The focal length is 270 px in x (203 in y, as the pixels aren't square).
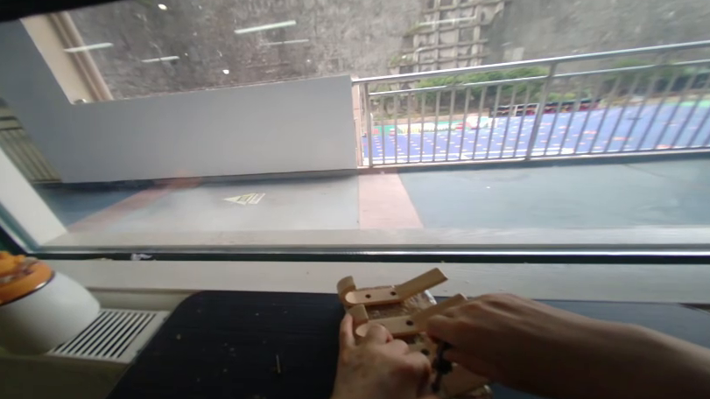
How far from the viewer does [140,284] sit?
528mm

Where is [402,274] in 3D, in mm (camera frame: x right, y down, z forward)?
(79, 174, 512)

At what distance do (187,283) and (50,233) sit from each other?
61.7 cm

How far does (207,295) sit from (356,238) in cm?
34.7

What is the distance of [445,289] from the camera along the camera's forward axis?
500 millimetres

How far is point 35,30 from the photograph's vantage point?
1.847 metres

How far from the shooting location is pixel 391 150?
113.07 inches

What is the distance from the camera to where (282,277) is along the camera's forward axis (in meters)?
0.524

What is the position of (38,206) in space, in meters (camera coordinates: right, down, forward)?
(-0.922, 0.030, 0.670)

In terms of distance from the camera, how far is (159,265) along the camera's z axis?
0.580 m

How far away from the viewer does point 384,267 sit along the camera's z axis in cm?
55.4

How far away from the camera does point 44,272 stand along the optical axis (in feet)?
1.175

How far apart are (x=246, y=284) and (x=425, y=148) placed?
268.7 centimetres

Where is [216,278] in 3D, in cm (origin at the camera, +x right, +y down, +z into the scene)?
(-28.1, 21.0, 52.6)

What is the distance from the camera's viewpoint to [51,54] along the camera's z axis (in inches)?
81.18
